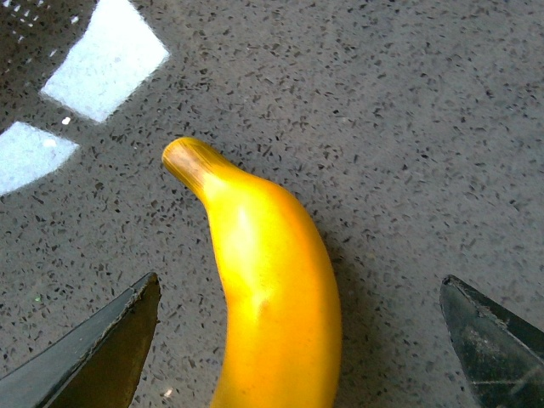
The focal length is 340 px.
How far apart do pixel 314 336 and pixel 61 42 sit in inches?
6.23

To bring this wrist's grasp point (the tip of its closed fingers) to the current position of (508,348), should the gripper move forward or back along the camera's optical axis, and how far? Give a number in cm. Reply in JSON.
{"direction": "back", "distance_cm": 2.6}

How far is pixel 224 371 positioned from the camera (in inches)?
3.98

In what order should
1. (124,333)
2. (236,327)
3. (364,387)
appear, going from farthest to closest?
(364,387) → (236,327) → (124,333)

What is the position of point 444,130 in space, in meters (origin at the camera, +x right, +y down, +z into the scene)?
(0.068, -0.031, 0.132)

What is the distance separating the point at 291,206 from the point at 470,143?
0.259 feet

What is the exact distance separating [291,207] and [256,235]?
1.5 centimetres

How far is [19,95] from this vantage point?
14.5 cm

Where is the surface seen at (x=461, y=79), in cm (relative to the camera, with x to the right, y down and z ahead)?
(7.5, -5.1, 13.3)

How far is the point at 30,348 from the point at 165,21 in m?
0.147

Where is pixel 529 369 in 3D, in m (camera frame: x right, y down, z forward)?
(0.053, 0.033, 0.069)

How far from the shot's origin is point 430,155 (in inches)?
5.20

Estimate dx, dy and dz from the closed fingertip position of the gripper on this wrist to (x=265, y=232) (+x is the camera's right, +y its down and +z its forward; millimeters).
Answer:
(-10, -15, 4)

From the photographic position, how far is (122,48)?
0.144m

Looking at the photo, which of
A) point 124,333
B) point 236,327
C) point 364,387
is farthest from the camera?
point 364,387

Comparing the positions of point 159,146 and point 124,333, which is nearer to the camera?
point 124,333

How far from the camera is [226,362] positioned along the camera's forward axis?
0.102 meters

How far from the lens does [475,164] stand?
0.131 metres

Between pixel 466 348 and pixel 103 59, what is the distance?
16.9cm

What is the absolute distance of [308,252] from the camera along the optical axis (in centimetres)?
10.3

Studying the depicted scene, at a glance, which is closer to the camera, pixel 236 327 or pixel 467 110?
pixel 236 327

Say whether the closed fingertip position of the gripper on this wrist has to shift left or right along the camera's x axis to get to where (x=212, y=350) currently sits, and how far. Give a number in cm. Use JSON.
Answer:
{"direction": "left", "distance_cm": 3.1}

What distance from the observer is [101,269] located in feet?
0.451

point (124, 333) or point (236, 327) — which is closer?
point (124, 333)

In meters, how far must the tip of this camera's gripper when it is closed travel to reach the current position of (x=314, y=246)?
0.012

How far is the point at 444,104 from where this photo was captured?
13.3cm

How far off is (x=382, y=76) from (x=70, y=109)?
131 millimetres
